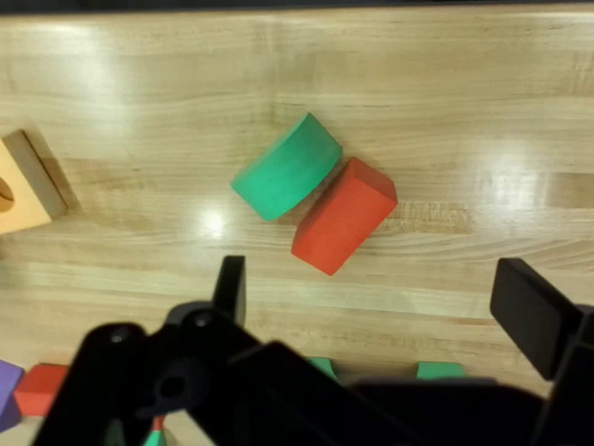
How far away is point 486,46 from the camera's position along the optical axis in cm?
28.5

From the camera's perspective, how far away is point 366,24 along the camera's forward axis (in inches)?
11.29

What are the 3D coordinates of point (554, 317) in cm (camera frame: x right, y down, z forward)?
(7.1, 2.6, 12.7)

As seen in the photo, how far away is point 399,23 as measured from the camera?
284 millimetres

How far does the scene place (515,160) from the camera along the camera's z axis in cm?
31.8

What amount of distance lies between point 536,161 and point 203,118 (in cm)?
23.5

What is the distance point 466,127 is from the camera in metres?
0.311

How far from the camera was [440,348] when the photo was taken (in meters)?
0.407

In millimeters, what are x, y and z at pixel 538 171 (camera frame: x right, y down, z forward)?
(167, -36, 319)

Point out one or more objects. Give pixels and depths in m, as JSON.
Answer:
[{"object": "red block", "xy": [343, 219], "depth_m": 0.312}, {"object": "green half-round block", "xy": [288, 168], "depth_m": 0.298}, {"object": "desk", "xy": [151, 80], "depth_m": 0.319}]

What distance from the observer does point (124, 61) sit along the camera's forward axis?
1.034 ft

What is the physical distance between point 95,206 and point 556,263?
36.9 centimetres

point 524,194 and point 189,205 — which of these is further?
point 189,205

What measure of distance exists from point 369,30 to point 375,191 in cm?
10.2

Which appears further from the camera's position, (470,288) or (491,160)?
(470,288)

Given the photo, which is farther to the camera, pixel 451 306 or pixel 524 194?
pixel 451 306

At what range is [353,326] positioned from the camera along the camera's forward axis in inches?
15.97

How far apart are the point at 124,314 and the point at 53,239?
0.094 meters
